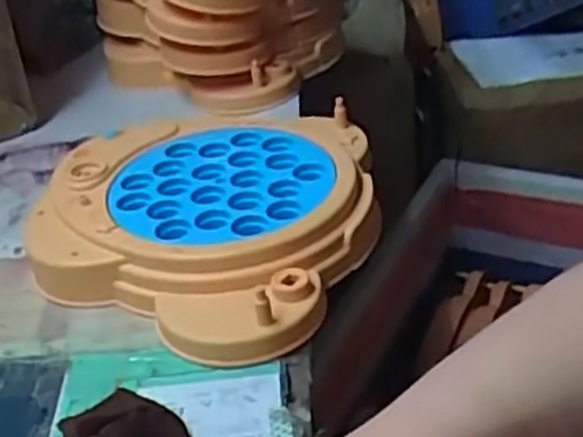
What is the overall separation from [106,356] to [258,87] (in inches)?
14.02

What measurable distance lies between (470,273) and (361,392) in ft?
0.940

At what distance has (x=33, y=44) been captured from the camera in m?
1.014

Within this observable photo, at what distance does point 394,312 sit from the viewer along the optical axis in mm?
1097

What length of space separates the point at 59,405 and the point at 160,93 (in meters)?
0.431

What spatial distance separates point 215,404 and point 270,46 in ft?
1.405

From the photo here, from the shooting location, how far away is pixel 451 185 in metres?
1.176

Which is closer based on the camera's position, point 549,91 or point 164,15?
point 164,15

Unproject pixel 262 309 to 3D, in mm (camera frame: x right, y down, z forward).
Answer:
(-17, 55, 475)

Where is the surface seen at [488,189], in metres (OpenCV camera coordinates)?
(0.291, -0.041, 1.195)

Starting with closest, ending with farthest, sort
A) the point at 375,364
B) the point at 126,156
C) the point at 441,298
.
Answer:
the point at 126,156 → the point at 375,364 → the point at 441,298

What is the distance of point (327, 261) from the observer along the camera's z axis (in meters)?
0.528

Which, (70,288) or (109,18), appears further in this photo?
(109,18)

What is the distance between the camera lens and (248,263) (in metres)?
0.510

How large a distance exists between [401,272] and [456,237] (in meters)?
0.140

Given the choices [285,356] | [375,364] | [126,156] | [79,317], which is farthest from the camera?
[375,364]

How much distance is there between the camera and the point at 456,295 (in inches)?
46.94

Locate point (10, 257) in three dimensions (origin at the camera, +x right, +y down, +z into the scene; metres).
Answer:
(-0.215, 0.030, 0.605)

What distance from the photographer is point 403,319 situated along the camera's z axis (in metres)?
1.123

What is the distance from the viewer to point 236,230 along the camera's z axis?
53.5 centimetres

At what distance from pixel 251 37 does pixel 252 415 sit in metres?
0.425

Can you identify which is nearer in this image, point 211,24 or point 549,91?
point 211,24

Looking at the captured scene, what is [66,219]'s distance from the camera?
0.566 m
